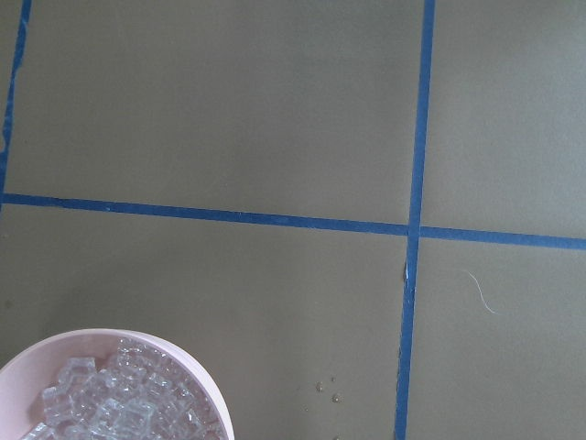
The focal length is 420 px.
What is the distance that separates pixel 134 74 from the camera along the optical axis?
41.4 centimetres

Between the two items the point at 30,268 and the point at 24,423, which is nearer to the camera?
the point at 24,423

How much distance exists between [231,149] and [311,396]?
23.8 centimetres

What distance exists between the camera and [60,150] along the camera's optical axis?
412mm

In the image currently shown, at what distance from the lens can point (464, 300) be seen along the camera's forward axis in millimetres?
378

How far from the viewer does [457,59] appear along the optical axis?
39.6cm

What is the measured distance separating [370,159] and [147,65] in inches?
9.23

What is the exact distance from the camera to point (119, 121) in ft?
1.35

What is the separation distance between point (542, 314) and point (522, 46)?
9.70 inches

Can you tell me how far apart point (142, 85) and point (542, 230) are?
39.8 cm

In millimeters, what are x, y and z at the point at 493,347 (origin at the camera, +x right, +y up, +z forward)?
(176, -114, 373)

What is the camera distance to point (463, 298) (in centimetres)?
37.8

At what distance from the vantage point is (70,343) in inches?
12.71

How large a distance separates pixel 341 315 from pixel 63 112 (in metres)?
0.33

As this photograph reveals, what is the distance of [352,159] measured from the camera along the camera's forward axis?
394 millimetres

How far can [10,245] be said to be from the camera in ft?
1.34

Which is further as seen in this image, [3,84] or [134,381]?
[3,84]

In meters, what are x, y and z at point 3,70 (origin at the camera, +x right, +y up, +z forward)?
(-0.292, 0.149, 0.423)

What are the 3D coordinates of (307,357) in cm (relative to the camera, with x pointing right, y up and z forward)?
(1.2, -12.5, 38.3)

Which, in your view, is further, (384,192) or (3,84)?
(3,84)

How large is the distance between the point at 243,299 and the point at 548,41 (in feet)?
1.22
